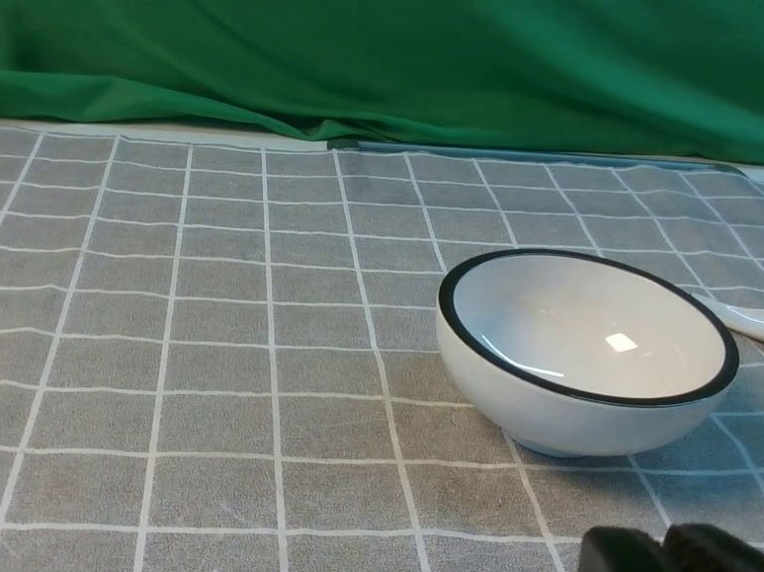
Is the bowl @ (590, 357) narrow enough to fit between gripper fingers opened all the way to 17 cm? True or false?
Answer:
true
In this wrist photo, which way must the bowl @ (590, 357) be shifted sideways to sit at the horizontal centre?
Answer:
left
